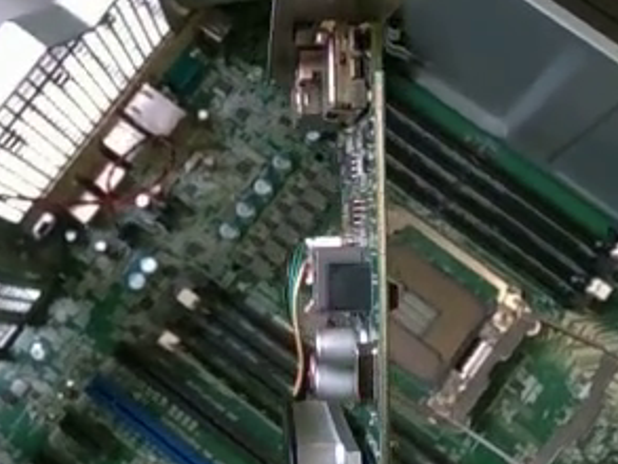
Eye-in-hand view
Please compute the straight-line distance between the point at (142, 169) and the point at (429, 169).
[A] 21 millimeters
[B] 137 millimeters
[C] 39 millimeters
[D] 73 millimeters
[B] 137 millimeters
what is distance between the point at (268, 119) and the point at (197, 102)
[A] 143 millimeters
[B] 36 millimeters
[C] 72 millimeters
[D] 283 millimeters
[B] 36 millimeters
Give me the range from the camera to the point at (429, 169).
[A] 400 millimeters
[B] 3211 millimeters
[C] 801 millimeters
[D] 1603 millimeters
[A] 400 millimeters
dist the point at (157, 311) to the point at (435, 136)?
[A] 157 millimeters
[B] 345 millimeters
[A] 157 millimeters
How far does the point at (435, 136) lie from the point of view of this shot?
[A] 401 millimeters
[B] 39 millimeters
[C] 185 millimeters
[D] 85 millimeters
[A] 401 millimeters
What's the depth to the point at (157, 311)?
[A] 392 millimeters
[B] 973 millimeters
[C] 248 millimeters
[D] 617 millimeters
[A] 392 millimeters
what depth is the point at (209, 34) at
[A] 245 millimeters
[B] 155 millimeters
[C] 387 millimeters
[C] 387 millimeters
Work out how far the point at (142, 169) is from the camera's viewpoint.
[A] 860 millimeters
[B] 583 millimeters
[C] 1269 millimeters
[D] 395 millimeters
[D] 395 millimeters
